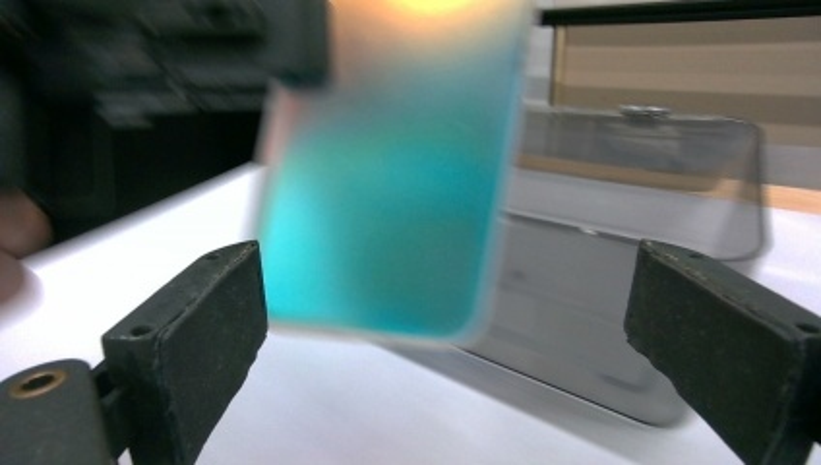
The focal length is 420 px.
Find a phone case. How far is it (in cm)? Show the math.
Pixel: (388, 150)
Opposite edges: (264, 147), (504, 174)
Apparent size = sqrt((504 - 264)^2 + (174 - 147)^2) = 242 px
True size ≈ 7.4 cm
Depth = focal length * true size / apparent size = 420 * 7.4 / 242 = 12.8 cm
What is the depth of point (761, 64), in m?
1.066
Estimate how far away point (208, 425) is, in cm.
7.2
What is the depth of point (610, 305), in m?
0.268
